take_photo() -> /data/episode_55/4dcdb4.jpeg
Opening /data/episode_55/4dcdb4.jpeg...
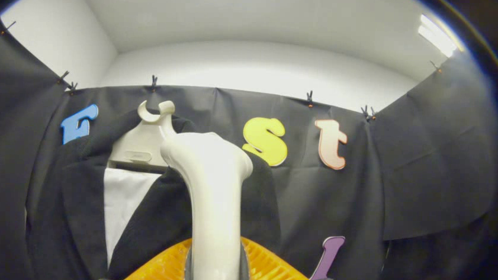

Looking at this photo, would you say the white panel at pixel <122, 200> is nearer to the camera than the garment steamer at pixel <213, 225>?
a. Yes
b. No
b
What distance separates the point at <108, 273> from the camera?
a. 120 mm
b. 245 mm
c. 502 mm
a
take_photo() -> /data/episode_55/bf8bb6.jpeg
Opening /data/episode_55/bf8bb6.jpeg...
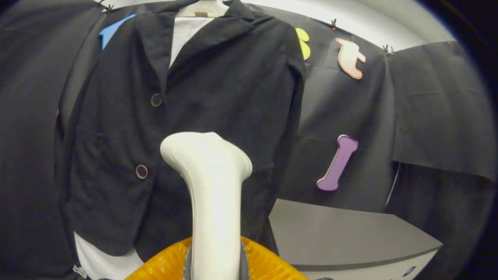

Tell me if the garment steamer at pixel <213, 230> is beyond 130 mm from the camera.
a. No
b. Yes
a
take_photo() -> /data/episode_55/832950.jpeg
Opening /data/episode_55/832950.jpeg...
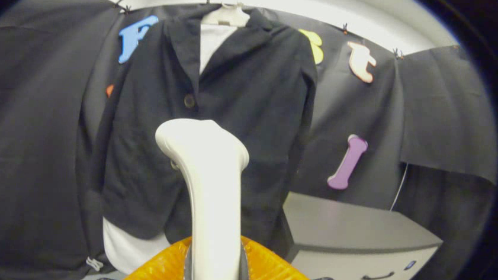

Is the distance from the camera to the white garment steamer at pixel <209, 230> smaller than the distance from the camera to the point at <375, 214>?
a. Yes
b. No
a
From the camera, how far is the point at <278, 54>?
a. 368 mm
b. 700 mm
a
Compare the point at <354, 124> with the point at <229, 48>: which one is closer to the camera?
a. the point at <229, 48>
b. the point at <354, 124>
a
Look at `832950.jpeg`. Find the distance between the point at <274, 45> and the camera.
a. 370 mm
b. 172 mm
a
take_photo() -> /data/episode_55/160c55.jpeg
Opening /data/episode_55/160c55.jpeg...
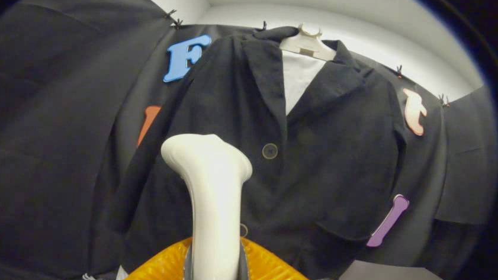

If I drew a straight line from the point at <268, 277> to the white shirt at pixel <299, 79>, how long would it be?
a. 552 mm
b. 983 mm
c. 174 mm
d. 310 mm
d
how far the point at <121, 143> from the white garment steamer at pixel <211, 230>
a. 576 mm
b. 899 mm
b
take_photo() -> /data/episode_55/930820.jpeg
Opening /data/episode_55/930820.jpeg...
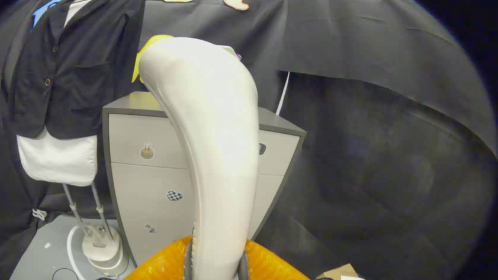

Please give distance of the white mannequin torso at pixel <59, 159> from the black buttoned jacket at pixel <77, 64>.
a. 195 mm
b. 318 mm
b
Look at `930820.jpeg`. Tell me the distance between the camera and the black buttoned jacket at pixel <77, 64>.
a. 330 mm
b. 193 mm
a
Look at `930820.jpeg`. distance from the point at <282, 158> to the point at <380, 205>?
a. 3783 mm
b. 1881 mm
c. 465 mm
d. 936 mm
c
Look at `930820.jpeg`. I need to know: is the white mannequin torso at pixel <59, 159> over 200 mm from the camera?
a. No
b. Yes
b
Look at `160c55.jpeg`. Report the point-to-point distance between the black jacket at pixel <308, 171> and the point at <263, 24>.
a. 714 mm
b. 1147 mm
b
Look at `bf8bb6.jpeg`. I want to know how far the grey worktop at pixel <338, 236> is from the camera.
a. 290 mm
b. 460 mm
a
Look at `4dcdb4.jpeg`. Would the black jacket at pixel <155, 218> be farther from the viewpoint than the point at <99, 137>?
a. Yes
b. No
b
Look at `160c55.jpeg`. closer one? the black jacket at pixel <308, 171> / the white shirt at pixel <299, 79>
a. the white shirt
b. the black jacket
b
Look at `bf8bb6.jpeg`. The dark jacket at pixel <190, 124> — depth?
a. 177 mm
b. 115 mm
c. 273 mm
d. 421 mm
c
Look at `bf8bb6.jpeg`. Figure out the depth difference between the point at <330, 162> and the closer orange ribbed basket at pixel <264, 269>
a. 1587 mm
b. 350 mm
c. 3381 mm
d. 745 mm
d
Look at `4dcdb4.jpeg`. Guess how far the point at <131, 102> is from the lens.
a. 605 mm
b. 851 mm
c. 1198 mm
b
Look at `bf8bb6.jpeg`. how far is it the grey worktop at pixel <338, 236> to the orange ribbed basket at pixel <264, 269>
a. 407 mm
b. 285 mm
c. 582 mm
b
